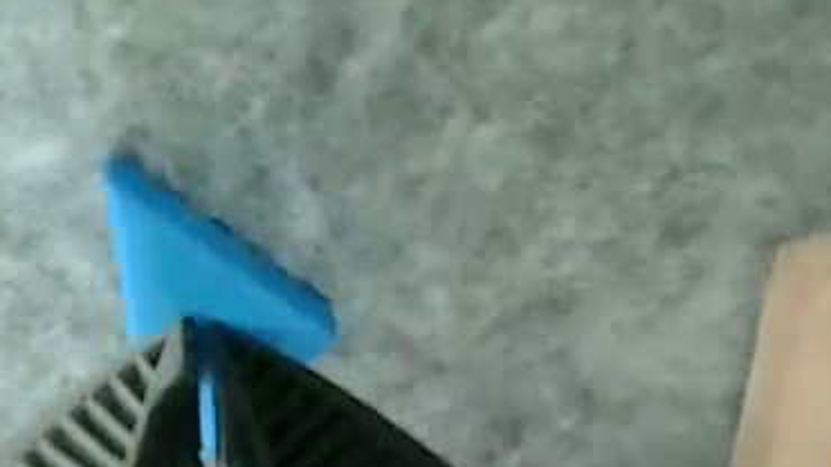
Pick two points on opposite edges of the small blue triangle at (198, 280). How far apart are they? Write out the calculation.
Actual size ~ 1.5 cm
Edges: (158, 335), (234, 231)
Size in the image = sqrt((234 - 158)**2 + (335 - 231)**2) = 129 px
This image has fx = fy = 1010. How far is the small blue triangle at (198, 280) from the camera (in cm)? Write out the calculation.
Depth = focal length * actual size / size in the image = 1010 * 1.5 / 129 = 11.7 cm
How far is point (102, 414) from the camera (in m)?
0.103
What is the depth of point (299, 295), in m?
0.116
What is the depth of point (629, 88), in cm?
10.4
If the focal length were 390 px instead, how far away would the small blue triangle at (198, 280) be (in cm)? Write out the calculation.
Depth = focal length * actual size / size in the image = 390 * 1.5 / 129 = 4.5 cm
